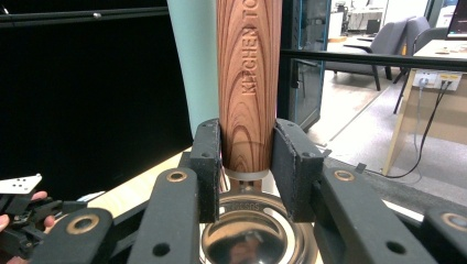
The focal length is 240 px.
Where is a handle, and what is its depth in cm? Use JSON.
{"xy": [248, 18], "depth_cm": 8.3}
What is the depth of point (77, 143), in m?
1.076
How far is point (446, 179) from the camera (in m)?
1.400
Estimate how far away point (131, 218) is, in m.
0.066
